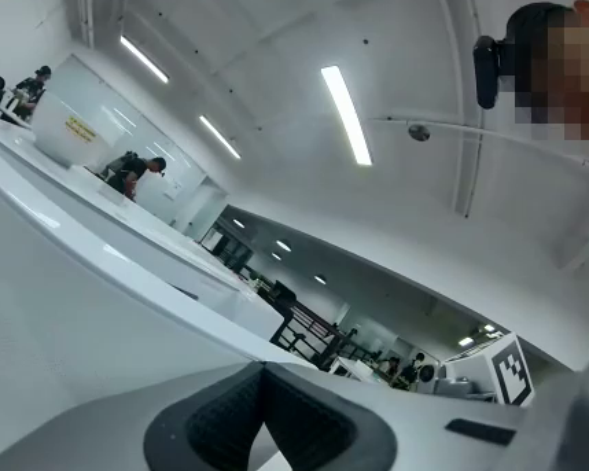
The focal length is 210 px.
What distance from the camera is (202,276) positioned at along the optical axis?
0.218 m

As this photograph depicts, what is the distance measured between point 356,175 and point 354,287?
2.845 meters

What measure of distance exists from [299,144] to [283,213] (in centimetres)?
152.5

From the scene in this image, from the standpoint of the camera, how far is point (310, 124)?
365.9 centimetres

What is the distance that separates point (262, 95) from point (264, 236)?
3317 millimetres

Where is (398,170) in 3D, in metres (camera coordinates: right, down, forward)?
(1.695, -1.059, 3.240)

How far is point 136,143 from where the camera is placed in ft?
12.134

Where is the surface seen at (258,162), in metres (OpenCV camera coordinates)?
(-0.921, -1.976, 5.430)

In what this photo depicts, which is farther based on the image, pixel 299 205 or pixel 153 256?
pixel 299 205

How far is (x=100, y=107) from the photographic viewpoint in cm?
297.0

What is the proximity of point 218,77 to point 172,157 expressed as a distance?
2083 millimetres

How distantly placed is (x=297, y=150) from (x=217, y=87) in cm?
223.5

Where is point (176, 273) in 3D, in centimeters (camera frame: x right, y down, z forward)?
(-12.4, 3.9, 19.3)

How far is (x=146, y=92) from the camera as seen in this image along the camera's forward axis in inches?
138.68

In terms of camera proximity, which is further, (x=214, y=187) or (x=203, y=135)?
(x=214, y=187)

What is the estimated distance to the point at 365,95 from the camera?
2534 mm

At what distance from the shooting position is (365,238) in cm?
345.5

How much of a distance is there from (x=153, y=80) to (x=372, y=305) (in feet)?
24.980

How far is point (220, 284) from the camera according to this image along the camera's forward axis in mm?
238

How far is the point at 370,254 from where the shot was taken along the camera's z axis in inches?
129.48

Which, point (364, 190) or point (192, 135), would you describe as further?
point (192, 135)

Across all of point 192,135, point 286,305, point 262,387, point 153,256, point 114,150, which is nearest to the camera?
point 262,387

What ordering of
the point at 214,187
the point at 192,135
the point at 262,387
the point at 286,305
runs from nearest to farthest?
the point at 262,387, the point at 286,305, the point at 192,135, the point at 214,187
